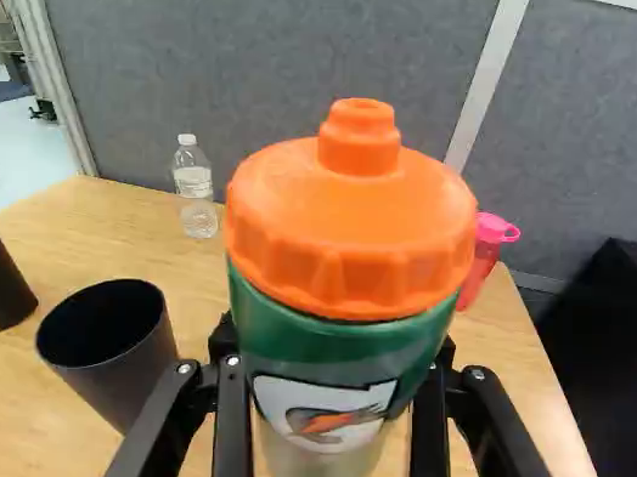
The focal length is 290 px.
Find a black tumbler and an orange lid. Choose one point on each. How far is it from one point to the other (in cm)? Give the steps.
Black tumbler: at (10, 300), depth ≈ 38.0 cm
Orange lid: at (350, 227), depth ≈ 5.9 cm
Gap in the image plane ≈ 43.8 cm
Depth gap = 38.0 − 5.9 = 32.1 cm
Straight-line distance = √(gap in the image plane² + depth gap²) = √(43.8² + 32.1²) = 54.3 cm
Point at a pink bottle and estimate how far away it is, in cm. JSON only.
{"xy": [494, 231], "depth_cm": 41.6}
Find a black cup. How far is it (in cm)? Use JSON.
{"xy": [105, 340], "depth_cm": 29.0}
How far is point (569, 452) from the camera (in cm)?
34.0
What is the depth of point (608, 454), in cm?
47.5
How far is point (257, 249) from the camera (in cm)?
6.1
